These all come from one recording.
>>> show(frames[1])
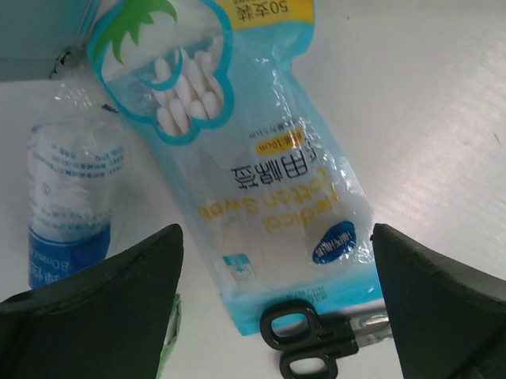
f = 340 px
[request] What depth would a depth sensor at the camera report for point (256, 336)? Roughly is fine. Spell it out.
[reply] nineteen centimetres
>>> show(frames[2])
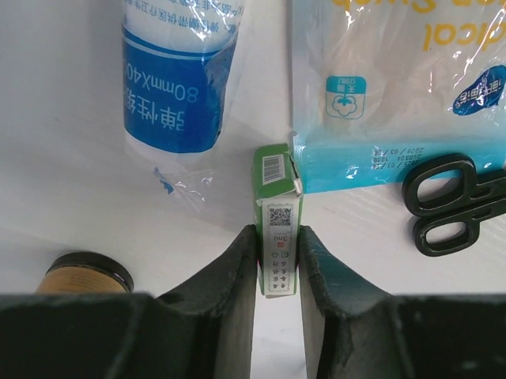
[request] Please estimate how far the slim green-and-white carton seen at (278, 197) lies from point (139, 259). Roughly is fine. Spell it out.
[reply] eleven centimetres
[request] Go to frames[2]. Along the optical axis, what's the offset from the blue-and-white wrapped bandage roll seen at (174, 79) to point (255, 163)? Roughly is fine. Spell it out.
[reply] four centimetres
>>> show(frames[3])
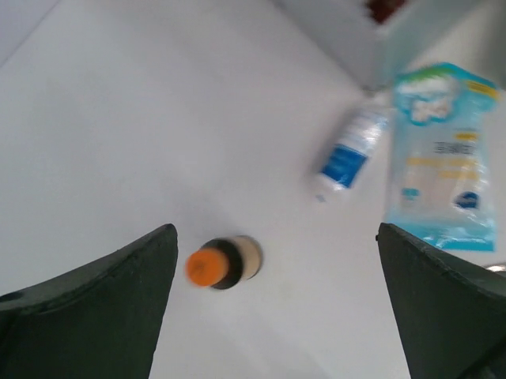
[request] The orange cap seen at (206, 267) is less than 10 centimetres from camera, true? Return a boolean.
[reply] false
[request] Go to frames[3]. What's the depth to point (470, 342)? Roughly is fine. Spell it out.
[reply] seven centimetres
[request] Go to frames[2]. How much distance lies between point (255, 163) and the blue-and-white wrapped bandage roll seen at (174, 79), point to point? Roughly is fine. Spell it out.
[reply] five centimetres
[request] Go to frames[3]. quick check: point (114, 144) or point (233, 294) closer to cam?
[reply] point (233, 294)
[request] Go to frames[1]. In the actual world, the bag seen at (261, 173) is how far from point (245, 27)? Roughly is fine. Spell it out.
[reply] five centimetres
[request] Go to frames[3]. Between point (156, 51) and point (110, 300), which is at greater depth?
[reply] point (156, 51)
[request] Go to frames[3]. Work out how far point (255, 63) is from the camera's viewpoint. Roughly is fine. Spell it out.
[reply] thirty-eight centimetres
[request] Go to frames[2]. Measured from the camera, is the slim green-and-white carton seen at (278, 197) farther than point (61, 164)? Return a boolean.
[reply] false
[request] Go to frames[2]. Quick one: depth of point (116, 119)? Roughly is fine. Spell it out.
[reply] fourteen centimetres
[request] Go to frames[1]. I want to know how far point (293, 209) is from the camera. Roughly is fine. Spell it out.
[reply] fourteen centimetres
